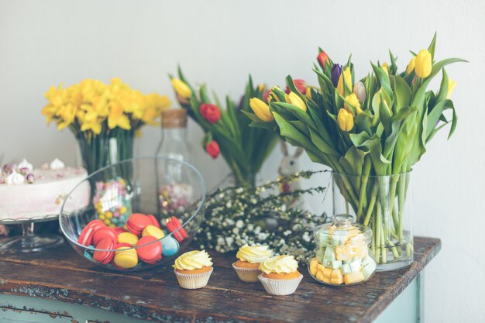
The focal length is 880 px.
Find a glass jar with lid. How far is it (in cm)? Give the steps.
Location: (342, 252)
Edge pixels: (340, 284), (345, 214)
Apparent span = √((345 - 340)² + (284 - 214)²) = 70 px
Real span ≈ 11.4 cm
Distance from the camera = focal length · real span / apparent span = 880 · 11.4 / 70 = 143.3 cm
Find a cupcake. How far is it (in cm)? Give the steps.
Location: (280, 275)
Edge pixels: (259, 269), (300, 280)
Apparent span = √((300 - 259)² + (280 - 269)²) = 42 px
Real span ≈ 6.9 cm
Distance from the camera = focal length · real span / apparent span = 880 · 6.9 / 42 = 144.6 cm
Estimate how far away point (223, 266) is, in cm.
157.9
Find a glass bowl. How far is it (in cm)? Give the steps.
Location: (130, 198)
Edge pixels: (62, 231), (204, 190)
Apparent span = √((204 - 62)² + (231 - 190)²) = 148 px
Real span ≈ 30.6 cm
Distance from the camera = focal length · real span / apparent span = 880 · 30.6 / 148 = 181.9 cm
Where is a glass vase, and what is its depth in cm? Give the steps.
Location: (380, 213)
Edge pixels: (354, 175), (410, 263)
Apparent span = √((410 - 354)² + (263 - 175)²) = 104 px
Real span ≈ 17.9 cm
Distance from the camera = focal length · real span / apparent span = 880 · 17.9 / 104 = 151.5 cm
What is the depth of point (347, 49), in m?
1.76
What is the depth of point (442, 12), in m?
1.67
